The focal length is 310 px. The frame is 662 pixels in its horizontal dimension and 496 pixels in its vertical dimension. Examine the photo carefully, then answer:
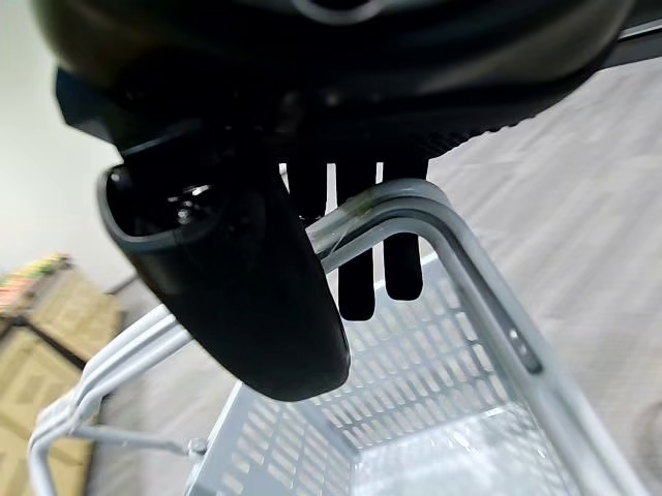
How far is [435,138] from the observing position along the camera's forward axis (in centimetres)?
6.6

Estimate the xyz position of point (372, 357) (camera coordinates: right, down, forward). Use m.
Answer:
(0.045, 0.104, 0.328)

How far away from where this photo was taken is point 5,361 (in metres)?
1.11

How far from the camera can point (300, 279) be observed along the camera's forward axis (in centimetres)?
6.4

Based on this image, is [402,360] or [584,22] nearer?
[584,22]

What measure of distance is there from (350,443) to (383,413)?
5.4 centimetres

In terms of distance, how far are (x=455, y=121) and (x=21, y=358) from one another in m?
1.72

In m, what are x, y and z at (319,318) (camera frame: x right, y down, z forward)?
(-0.002, 0.014, 0.071)

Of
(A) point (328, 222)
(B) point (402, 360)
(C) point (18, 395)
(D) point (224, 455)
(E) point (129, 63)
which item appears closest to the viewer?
(E) point (129, 63)

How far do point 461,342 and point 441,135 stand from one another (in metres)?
0.30

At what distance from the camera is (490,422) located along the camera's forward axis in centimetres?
31.7

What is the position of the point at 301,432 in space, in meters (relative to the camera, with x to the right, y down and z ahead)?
(-0.030, 0.183, 0.327)

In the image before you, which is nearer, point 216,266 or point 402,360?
point 216,266

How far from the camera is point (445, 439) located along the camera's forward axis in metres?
0.32

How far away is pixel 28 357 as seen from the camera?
4.066ft

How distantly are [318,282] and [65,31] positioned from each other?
0.06m

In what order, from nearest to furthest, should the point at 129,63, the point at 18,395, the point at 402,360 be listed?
the point at 129,63 < the point at 402,360 < the point at 18,395

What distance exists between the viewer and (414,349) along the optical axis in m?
0.33

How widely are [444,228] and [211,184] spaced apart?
2.82 inches

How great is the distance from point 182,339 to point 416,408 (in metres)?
0.28

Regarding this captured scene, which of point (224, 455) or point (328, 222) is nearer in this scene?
point (328, 222)

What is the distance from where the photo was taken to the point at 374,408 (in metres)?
0.34

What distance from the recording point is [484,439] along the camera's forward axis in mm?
308
